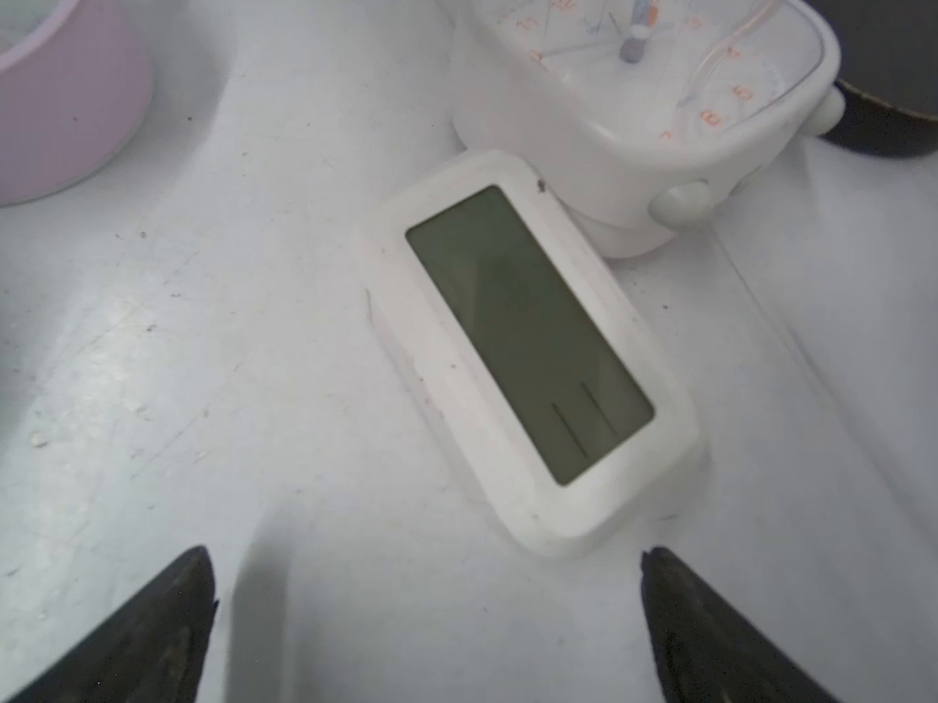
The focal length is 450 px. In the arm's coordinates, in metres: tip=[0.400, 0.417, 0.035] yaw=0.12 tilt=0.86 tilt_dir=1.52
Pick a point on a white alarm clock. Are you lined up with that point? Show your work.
White alarm clock: at (645, 67)
Going straight down, the gripper lands at: (419, 563)
Error right in the image ≈ 0.057 m
Error up in the image ≈ 0.122 m
Image right, in the arm's axes = (cos(yaw), sin(yaw)) = (cos(0.12), sin(0.12)) = (0.993, 0.120)
Image up, in the arm's axes = (-sin(yaw), cos(yaw)) = (-0.120, 0.993)
Move = error right × image right + error up × image up = 0.057 × (0.993, 0.120) + 0.122 × (-0.120, 0.993) = (0.042, 0.128) m
Target = tip + move = (0.400, 0.417) + (0.042, 0.128) = (0.442, 0.545) m
Distance to move = √(0.042² + 0.128²) = 0.135 m
Lined up (within 0.02 m)? 0.135 ≥ 0.02, so no
